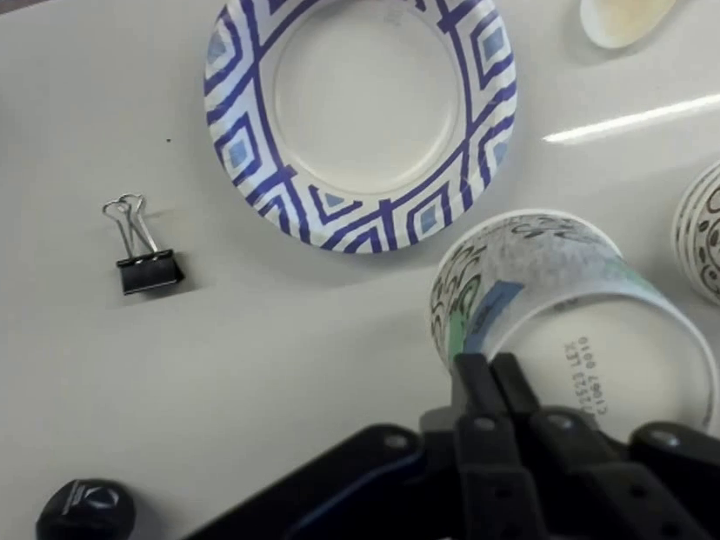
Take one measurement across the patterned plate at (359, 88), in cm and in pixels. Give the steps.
Actual size ~ 14.7 cm
Opposite edges: (210, 126), (512, 126)
Size in the image = 512 - 210 = 302 px
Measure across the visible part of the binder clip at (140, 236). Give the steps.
Actual size ~ 5.5 cm
Opposite edges: (130, 194), (154, 288)
Size in the image = sqrt((154 - 130)**2 + (288 - 194)**2) = 97 px
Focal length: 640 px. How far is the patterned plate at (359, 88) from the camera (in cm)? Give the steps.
Distance from the camera = focal length * actual size / size in the image = 640 * 14.7 / 302 = 31.2 cm
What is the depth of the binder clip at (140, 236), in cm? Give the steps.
Distance from the camera = focal length * actual size / size in the image = 640 * 5.5 / 97 = 36.3 cm
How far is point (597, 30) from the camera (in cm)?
31.7
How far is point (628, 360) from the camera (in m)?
0.176
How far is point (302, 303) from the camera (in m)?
0.379
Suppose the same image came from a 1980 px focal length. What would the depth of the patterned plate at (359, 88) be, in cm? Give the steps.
Distance from the camera = focal length * actual size / size in the image = 1980 * 14.7 / 302 = 96.4 cm
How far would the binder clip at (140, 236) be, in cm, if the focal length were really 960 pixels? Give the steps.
Distance from the camera = focal length * actual size / size in the image = 960 * 5.5 / 97 = 54.4 cm
